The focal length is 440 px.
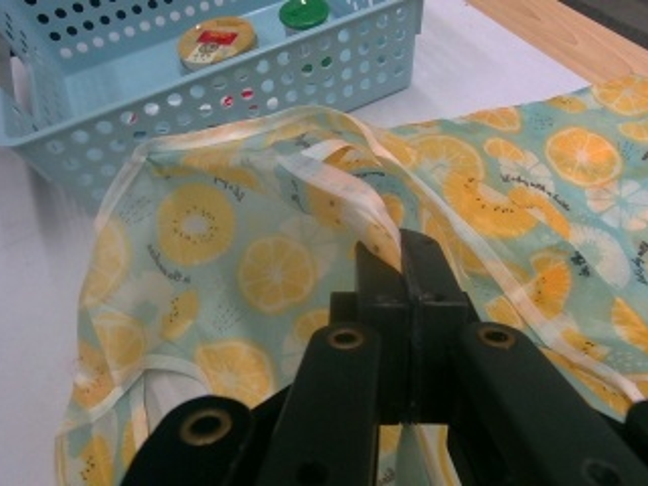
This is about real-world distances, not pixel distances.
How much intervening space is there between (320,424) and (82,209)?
1.101ft

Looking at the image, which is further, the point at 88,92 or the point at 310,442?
the point at 88,92

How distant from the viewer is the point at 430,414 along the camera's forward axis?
0.08 m

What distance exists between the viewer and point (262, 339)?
23.5cm

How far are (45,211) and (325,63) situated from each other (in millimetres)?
233

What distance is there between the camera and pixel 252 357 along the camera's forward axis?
0.772ft

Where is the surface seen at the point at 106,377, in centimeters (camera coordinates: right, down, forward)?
(-11.2, 7.0, 23.5)

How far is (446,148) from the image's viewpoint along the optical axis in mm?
308

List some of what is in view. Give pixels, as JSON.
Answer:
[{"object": "pale rim hem", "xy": [371, 215]}]

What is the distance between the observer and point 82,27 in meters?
0.41

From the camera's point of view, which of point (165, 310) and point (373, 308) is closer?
point (373, 308)

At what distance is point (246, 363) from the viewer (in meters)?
0.23

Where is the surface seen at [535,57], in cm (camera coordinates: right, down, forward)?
(18.3, -16.0, 36.6)

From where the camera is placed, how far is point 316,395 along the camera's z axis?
6.0cm

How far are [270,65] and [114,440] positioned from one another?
233 mm

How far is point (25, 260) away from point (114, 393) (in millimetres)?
142

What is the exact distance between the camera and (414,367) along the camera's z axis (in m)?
0.08

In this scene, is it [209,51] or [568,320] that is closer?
[568,320]
